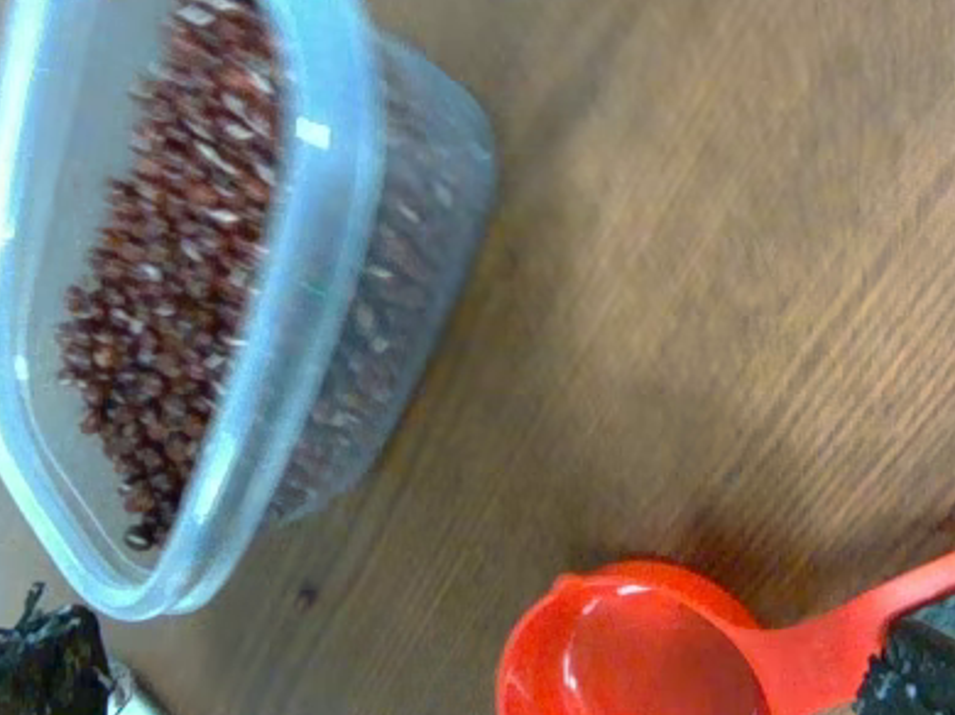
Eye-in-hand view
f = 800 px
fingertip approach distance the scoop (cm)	6
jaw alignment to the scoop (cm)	4 right / 7 down
